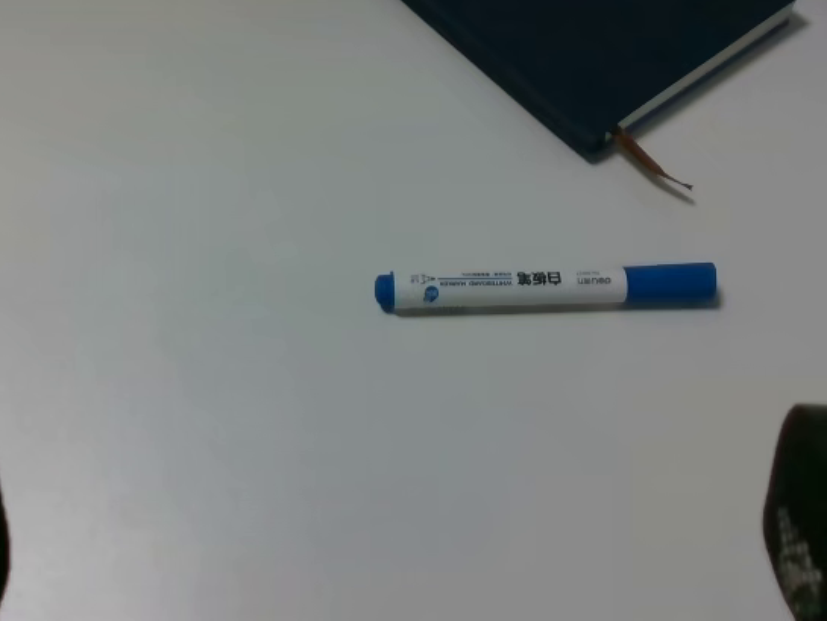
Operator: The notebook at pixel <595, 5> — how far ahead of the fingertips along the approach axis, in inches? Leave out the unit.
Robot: 15
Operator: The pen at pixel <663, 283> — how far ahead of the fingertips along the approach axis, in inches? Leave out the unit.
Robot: 10
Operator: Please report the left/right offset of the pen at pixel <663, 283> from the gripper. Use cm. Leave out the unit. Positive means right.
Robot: 13
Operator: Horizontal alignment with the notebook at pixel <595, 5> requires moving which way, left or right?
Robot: right
